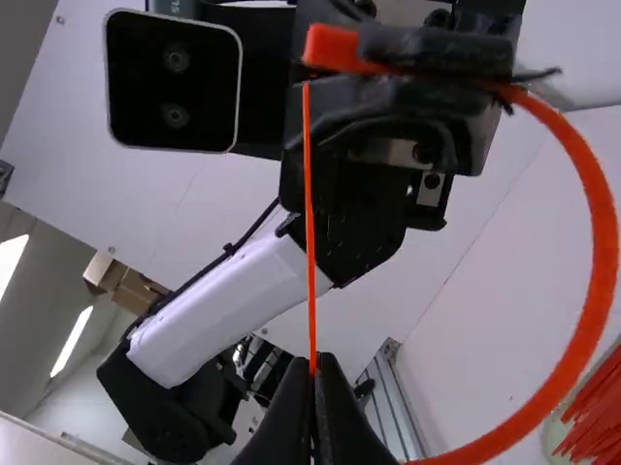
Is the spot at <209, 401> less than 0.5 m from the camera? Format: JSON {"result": true}
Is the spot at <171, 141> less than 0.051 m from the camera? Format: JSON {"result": false}
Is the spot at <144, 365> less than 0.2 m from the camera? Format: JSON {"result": false}
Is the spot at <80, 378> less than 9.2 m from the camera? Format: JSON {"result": true}
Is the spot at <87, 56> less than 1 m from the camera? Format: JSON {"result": true}
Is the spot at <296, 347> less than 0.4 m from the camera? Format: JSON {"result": false}
